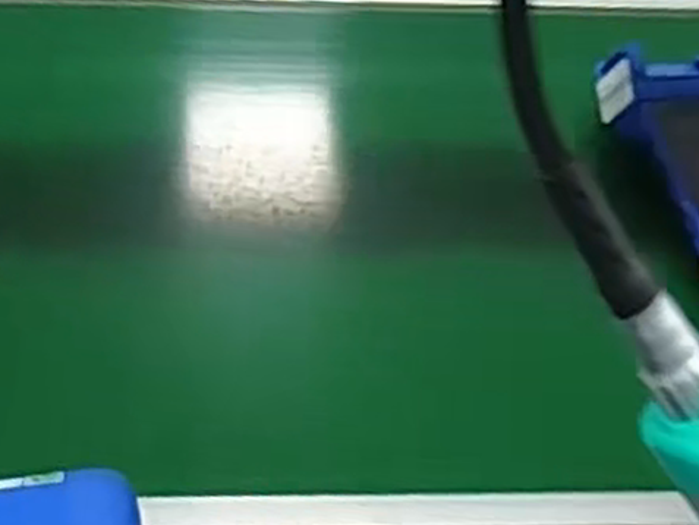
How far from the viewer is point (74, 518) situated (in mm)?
364

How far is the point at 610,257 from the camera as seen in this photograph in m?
0.25

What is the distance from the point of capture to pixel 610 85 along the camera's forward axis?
660 millimetres

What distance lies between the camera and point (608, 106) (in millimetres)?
666

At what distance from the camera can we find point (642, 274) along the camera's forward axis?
25.2cm

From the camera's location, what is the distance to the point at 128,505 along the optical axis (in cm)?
38.0

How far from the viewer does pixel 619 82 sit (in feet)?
2.14

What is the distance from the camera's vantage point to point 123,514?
0.38 meters

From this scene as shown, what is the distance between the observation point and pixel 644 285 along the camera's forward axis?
25.2 cm
